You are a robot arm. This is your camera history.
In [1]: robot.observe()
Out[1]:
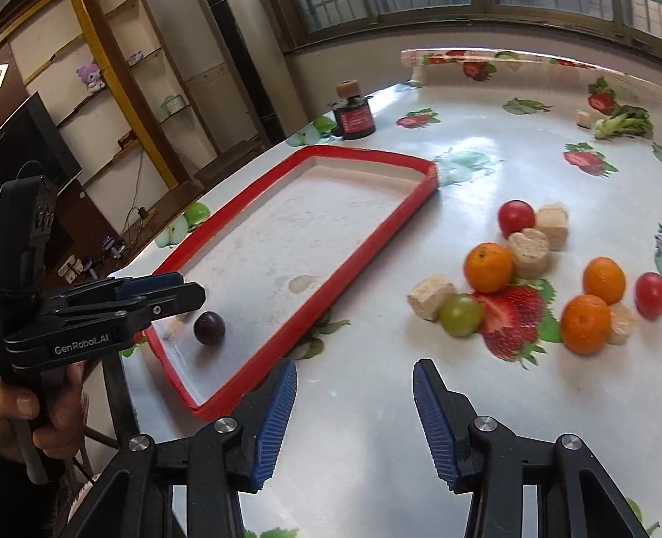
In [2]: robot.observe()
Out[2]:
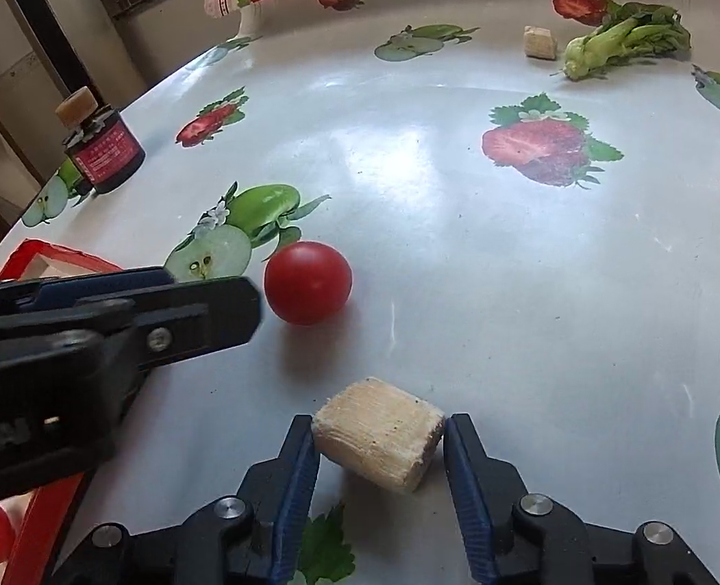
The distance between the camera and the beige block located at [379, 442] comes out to 10.4 cm.
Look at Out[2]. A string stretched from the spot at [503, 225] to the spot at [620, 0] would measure 34.0 cm.
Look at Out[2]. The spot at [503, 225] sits 17.3 cm from the camera.
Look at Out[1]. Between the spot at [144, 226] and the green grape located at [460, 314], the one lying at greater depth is the spot at [144, 226].
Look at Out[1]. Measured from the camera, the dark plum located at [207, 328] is 23.5 cm away.
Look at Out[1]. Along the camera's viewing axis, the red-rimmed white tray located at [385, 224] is 23.6 cm out.
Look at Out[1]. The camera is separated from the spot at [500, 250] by 18.2 cm.
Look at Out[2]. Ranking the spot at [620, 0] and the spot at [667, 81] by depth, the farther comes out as the spot at [620, 0].
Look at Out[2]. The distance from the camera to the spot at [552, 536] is 6.3 cm.
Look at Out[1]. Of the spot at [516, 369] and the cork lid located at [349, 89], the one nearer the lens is the spot at [516, 369].
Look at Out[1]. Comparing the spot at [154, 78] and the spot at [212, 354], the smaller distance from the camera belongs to the spot at [212, 354].
